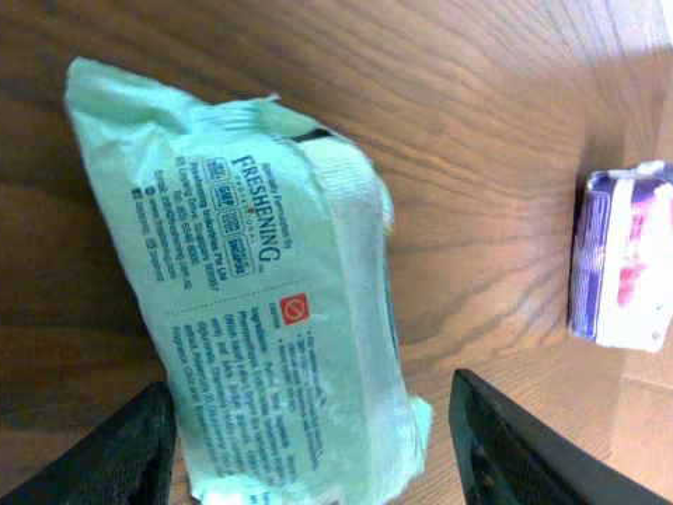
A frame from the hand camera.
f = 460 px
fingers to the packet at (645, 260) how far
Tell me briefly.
I estimate 31.5 cm.
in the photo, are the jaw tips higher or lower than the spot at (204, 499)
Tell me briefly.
In the photo, the jaw tips appear higher than the spot at (204, 499).
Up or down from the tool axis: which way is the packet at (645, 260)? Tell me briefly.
Shift down.
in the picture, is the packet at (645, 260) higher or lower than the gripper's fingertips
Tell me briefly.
In the picture, the packet at (645, 260) appears higher than the gripper's fingertips.
